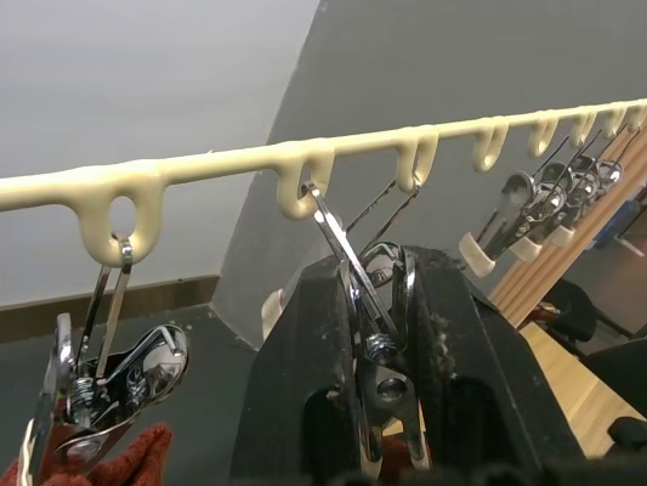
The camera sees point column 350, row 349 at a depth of 7.1cm.
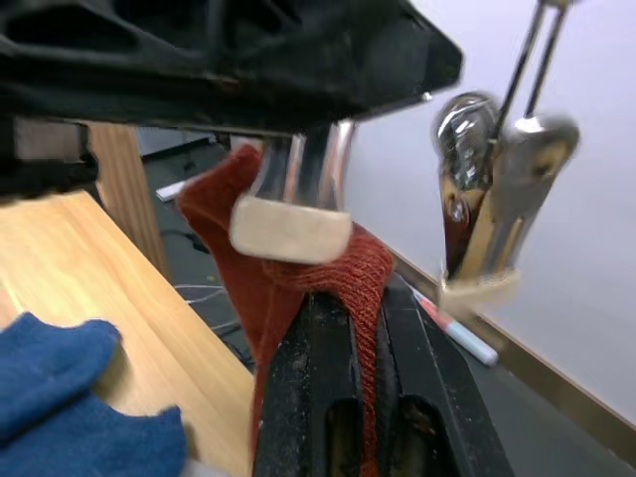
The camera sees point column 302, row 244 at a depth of 7.3cm.
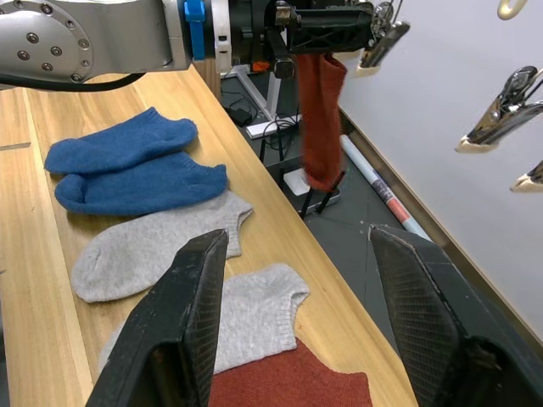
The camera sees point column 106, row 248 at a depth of 32.4cm.
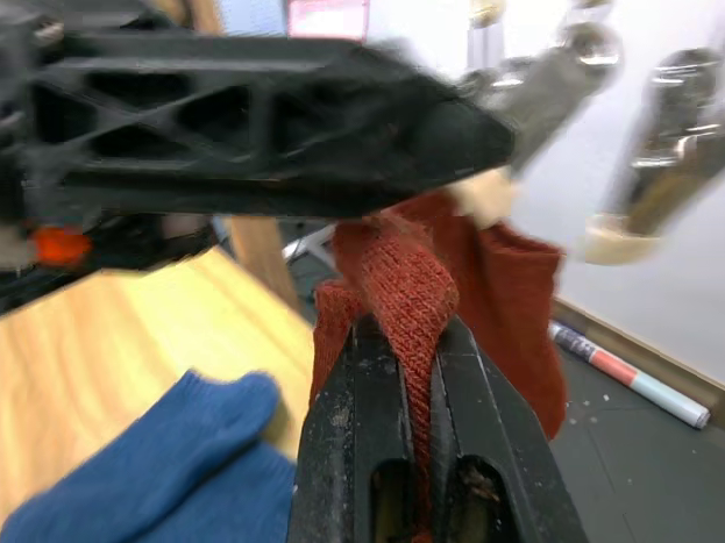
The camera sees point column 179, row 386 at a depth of 34.7cm.
